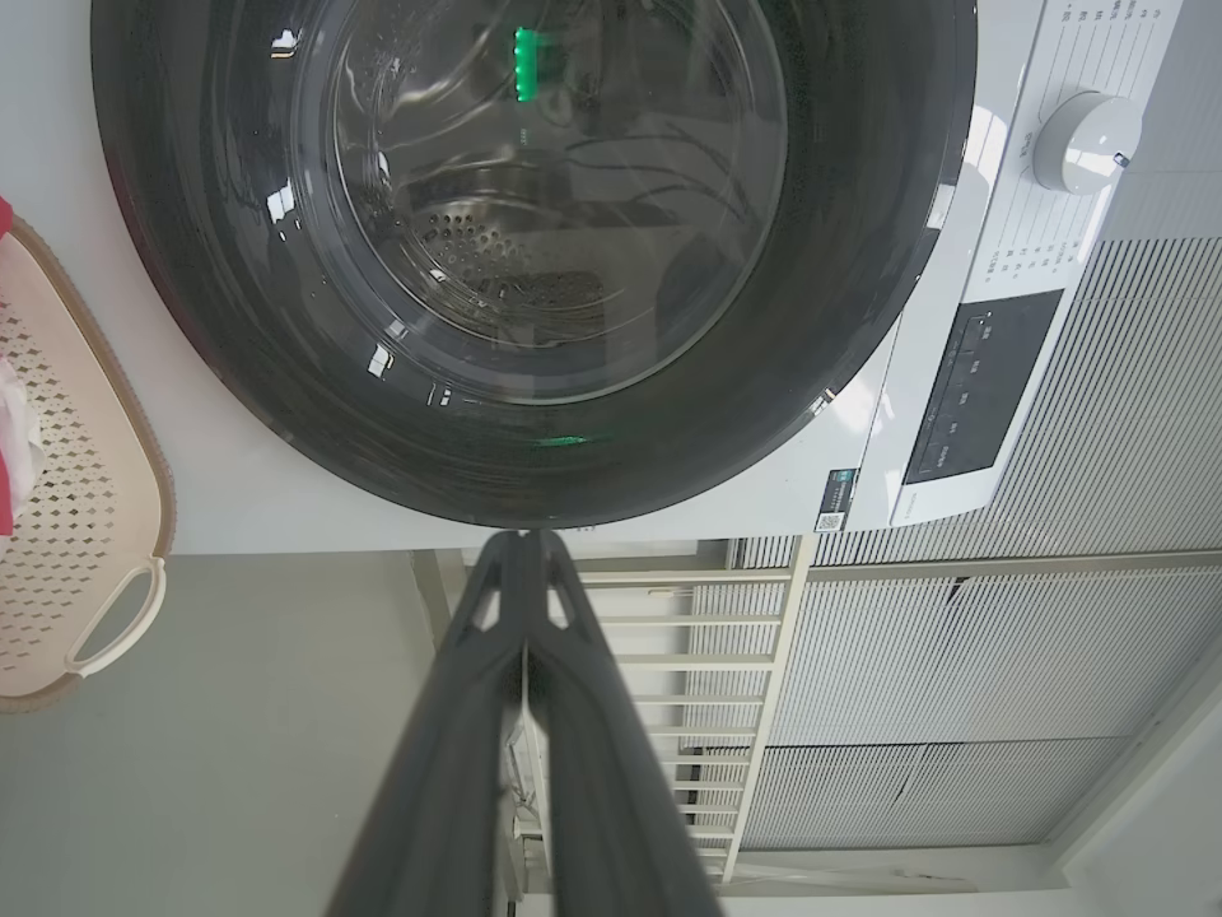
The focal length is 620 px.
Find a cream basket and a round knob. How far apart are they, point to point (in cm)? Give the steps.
Cream basket: pixel (89, 445), depth ≈ 48.9 cm
Round knob: pixel (1087, 139), depth ≈ 34.4 cm
Offset in the image plane ≈ 70.2 cm
Depth offset = 48.9 − 34.4 = 14.5 cm
Distance = √(offset in the image plane² + depth offset²) = √(70.2² + 14.5²) = 71.7 cm
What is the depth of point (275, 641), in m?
0.969
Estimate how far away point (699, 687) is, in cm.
215.3
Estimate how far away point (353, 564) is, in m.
1.298
